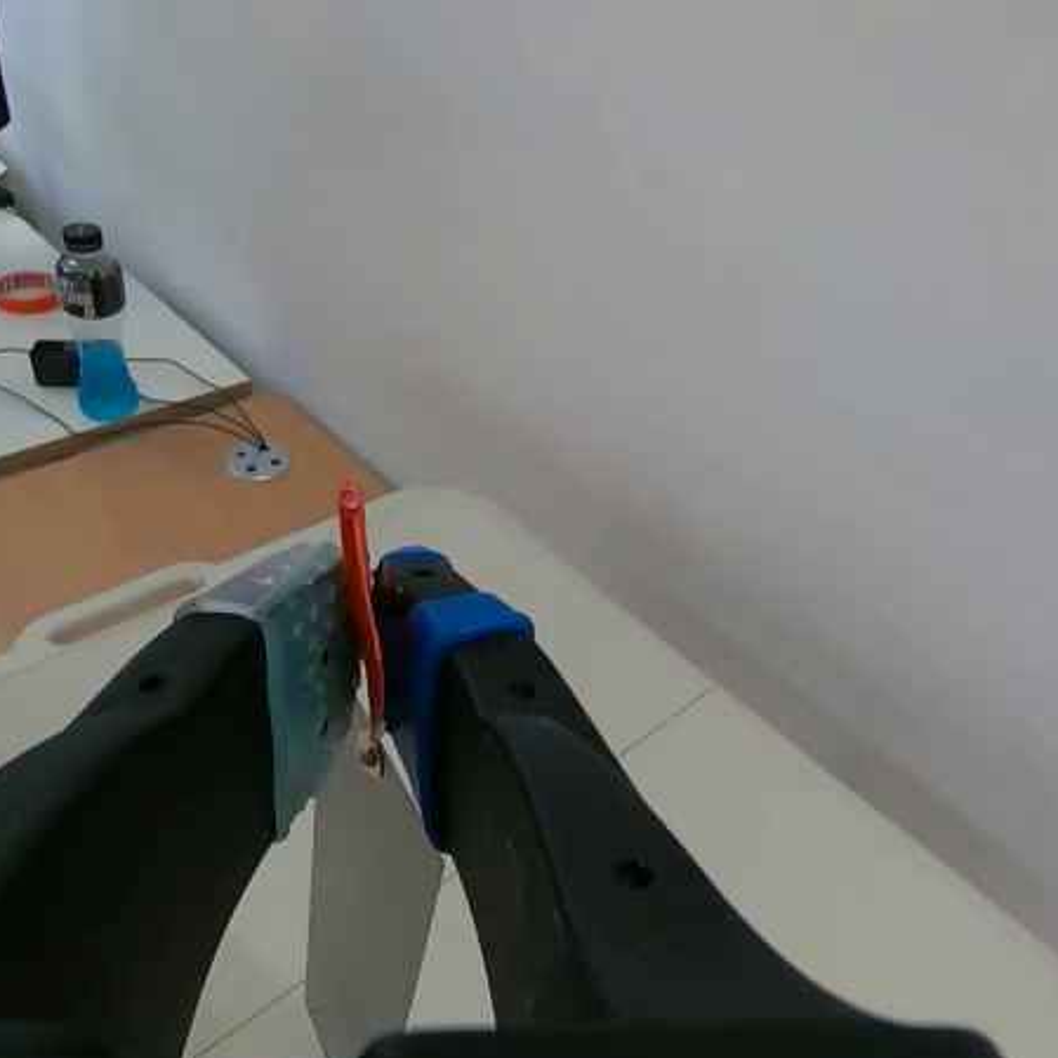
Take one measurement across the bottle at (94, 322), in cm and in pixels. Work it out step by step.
Real span ≈ 22.7 cm
Opposite edges: (83, 225), (107, 420)
Span in the image = √((107 − 83)² + (420 − 225)²) = 196 px
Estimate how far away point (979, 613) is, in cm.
59.5
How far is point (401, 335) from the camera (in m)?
0.944
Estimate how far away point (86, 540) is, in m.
0.951
